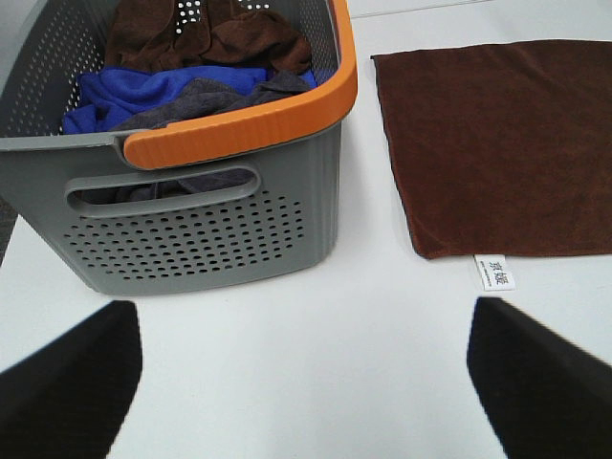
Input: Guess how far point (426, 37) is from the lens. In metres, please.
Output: around 0.653 m
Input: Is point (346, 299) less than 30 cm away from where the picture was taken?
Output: no
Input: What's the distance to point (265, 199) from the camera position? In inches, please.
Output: around 13.0 in
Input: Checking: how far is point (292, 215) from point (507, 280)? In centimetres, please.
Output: around 19.6 cm
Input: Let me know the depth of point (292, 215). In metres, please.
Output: around 0.352 m
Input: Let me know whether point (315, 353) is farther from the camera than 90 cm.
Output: no
